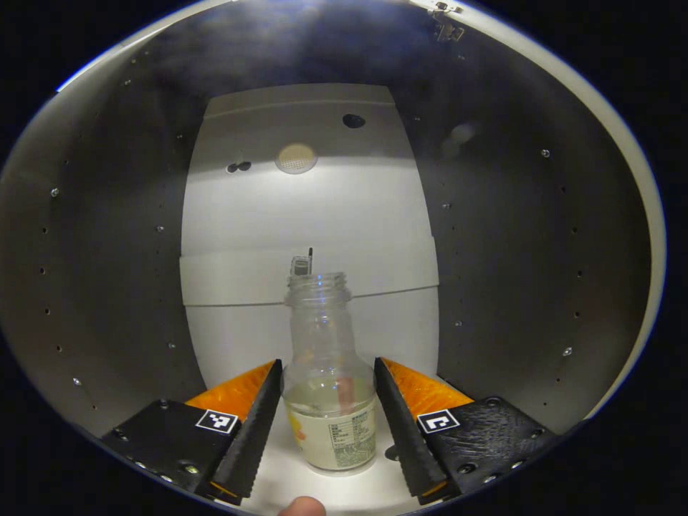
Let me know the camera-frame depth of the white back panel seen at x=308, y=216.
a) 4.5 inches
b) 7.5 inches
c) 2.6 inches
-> b
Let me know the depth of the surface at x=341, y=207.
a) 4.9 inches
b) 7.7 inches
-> b
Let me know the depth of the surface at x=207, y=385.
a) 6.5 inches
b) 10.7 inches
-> a
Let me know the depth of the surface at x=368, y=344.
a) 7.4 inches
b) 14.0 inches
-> a
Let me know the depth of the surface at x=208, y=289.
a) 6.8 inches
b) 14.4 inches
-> a
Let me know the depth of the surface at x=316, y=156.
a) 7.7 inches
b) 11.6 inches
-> a
